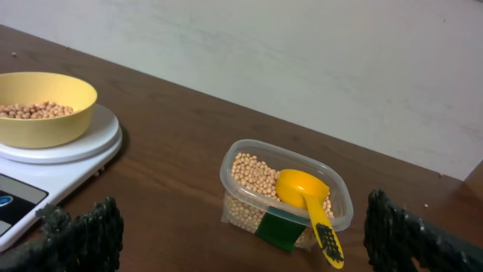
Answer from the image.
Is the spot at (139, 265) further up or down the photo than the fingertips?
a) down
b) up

a)

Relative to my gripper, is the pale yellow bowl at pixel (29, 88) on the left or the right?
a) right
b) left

b)

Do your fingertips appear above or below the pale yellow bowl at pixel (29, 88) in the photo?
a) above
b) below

b)

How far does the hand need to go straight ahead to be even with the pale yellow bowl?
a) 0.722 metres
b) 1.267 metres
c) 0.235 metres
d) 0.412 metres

c)

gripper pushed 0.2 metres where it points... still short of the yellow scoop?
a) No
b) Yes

a)

